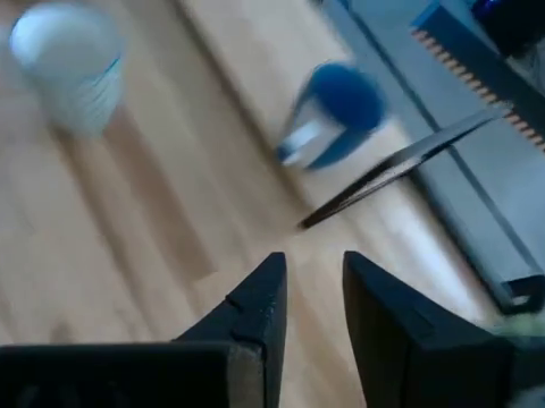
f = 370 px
(1) Compute the x-y correction (tool frame, no approach) needed to point the gripper at the blue mug located at (340, 109). In centimetres, please.
Solution: Right 4.6 cm; up 1.5 cm
(2) how far do I still have to push forward to be even with the blue mug located at (340, 109)
In centimetres, please.
Solution: 28.5 cm
